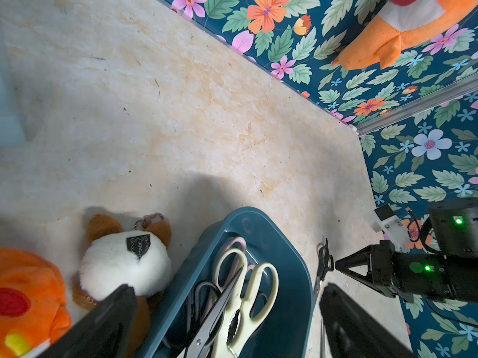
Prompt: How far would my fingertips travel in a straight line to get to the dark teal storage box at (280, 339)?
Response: Estimated at 0.19 m.

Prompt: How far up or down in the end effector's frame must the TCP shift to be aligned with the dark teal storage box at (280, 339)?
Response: Go 0.17 m down.

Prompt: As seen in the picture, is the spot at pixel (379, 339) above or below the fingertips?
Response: The spot at pixel (379, 339) appears below the fingertips in the picture.

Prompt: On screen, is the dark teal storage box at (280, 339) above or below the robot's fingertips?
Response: In the picture, the dark teal storage box at (280, 339) is below the robot's fingertips.

